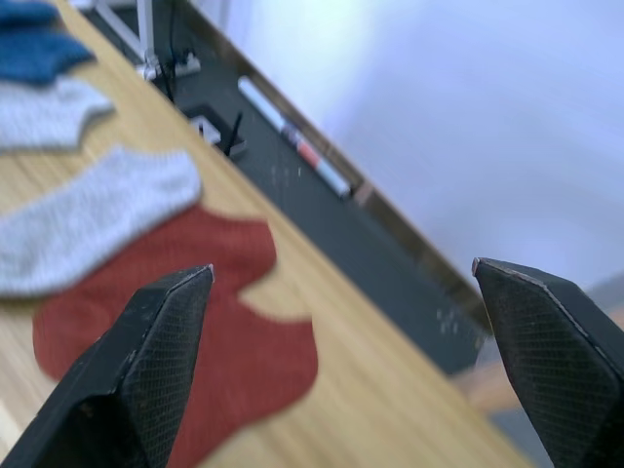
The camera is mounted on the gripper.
pixel (596, 409) z-depth = 6.2 centimeters
depth of pixel (169, 214) = 31.3 centimeters
distance between pixel (596, 409) and pixel (458, 437) = 29.0 centimeters
pixel (301, 417) depth estimate = 28.5 centimeters
depth of pixel (458, 437) = 30.7 centimeters
camera-to-pixel (120, 355) distance = 6.2 centimeters
